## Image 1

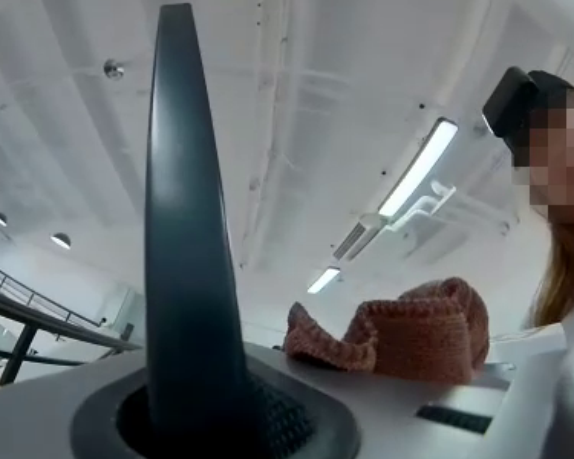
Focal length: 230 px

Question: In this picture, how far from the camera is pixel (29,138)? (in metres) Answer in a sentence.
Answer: Pixel (29,138) sits 2.62 m from the camera.

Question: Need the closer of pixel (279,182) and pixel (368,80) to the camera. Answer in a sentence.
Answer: In this photo, of pixel (279,182) and pixel (368,80), the one closer to the camera is pixel (368,80).

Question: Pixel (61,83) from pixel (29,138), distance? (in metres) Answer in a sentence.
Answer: The distance of pixel (61,83) from pixel (29,138) is about 1.98 m.

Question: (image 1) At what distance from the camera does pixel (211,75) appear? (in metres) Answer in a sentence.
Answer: Pixel (211,75) is at a depth of 2.30 m.

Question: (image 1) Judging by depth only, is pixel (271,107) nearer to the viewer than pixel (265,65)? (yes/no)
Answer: No.

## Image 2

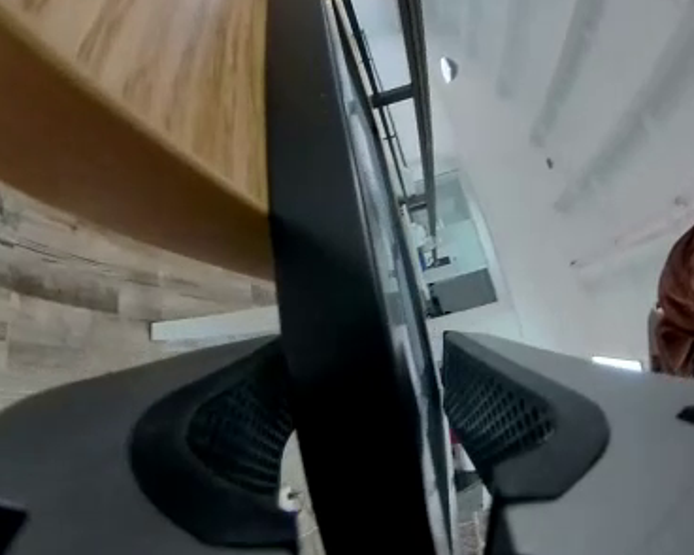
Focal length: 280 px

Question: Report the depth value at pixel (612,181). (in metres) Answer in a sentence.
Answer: The image puts pixel (612,181) at a depth of 3.01 m.

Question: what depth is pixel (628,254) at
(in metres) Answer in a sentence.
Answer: In camera coordinates, pixel (628,254) has a depth of 3.01 m.

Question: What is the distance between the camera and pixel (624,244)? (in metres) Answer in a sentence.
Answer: The estimated depth of pixel (624,244) from the camera is 3.04 m.

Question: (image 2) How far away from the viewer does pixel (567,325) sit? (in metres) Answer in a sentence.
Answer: Pixel (567,325) has a depth from the camera of 5.05 m.

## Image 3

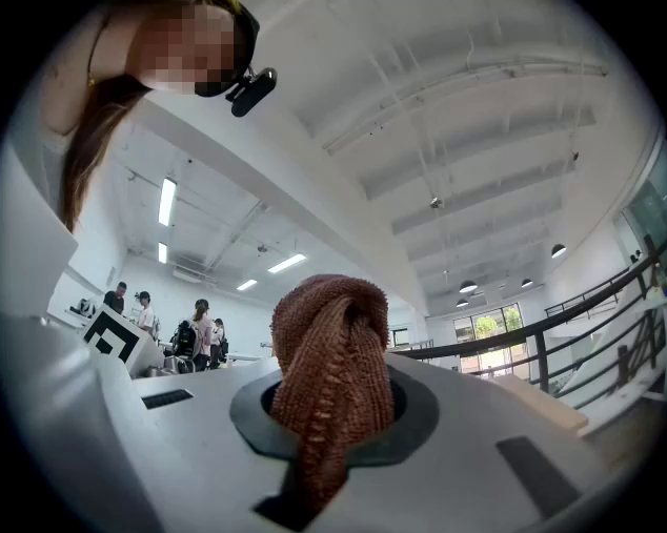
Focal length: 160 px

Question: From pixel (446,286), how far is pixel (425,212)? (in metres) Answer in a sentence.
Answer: The distance separating pixel (446,286) and pixel (425,212) is roughly 4.71 m.

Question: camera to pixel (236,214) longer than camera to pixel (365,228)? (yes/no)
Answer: Yes.

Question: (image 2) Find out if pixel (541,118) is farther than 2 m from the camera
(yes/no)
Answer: Yes.

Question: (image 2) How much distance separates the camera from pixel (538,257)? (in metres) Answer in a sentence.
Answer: Pixel (538,257) has a depth from the camera of 5.21 m.

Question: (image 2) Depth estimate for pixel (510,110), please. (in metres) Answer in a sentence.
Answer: The range from the camera to pixel (510,110) is 5.02 m.

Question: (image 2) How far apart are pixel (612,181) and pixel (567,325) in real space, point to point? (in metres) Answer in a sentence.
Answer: A straight line from pixel (612,181) to pixel (567,325) would be 3.17 m long.

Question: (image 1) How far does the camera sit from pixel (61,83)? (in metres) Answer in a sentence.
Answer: Pixel (61,83) is at a depth of 2.03 m.

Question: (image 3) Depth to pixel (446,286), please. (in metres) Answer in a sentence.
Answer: From where the picture was taken, pixel (446,286) is about 6.42 m away.

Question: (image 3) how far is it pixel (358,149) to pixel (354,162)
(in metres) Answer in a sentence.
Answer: The real-world distance between pixel (358,149) and pixel (354,162) is approximately 0.24 m.

